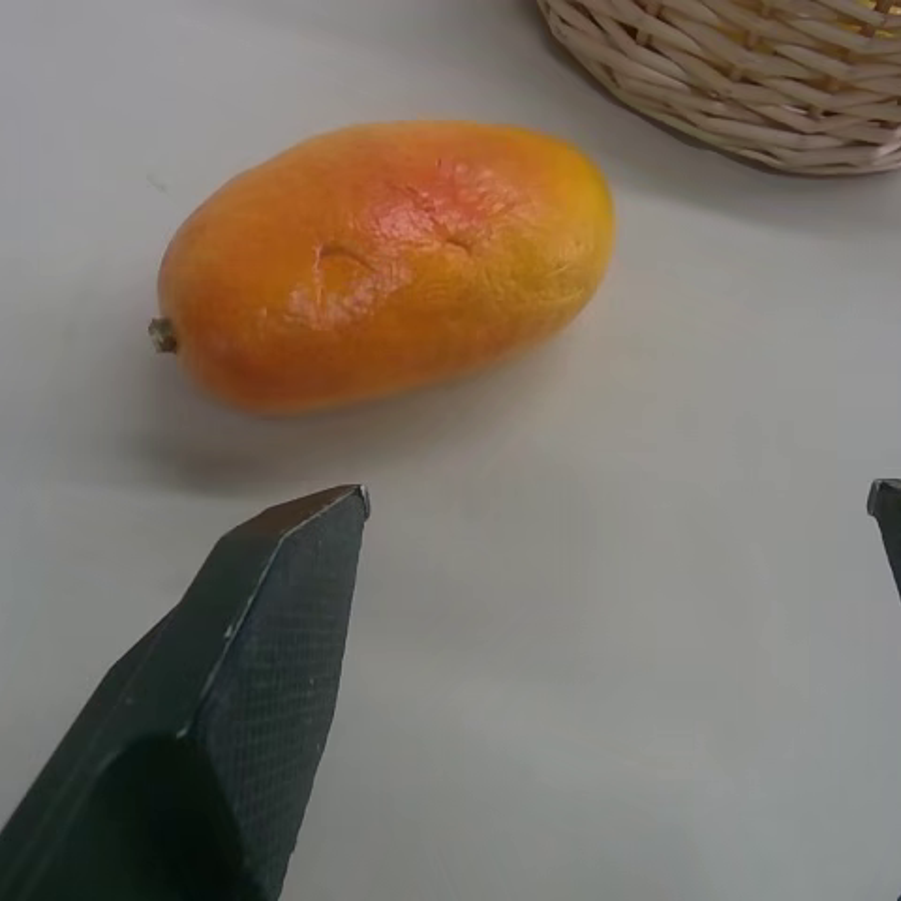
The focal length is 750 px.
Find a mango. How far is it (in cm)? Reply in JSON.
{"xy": [387, 261], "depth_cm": 13.0}
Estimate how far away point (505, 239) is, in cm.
14.3
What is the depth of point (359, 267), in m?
0.128
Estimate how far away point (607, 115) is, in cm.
24.6
